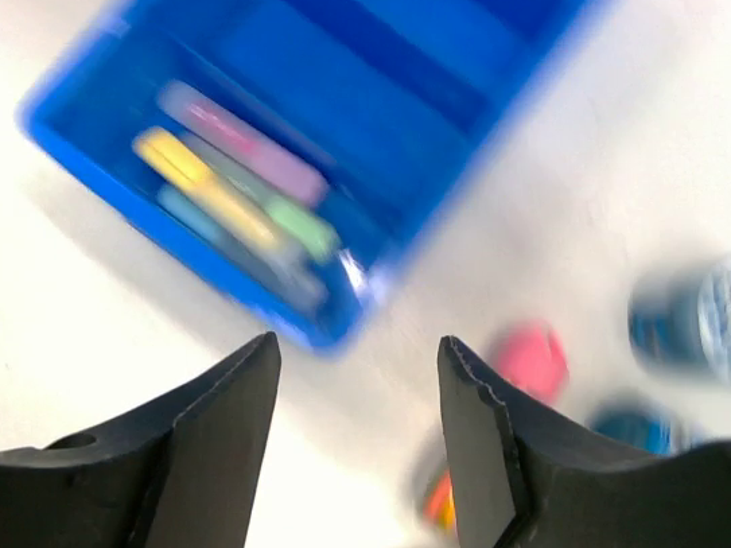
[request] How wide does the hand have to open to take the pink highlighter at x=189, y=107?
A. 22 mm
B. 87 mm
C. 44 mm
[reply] A
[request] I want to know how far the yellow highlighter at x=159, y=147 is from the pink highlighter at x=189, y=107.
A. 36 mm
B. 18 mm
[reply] A
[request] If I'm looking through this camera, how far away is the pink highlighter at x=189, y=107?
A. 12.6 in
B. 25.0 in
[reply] A
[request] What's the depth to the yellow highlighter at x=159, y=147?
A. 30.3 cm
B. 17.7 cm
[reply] A
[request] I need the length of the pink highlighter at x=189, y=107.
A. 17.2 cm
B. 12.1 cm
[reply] B
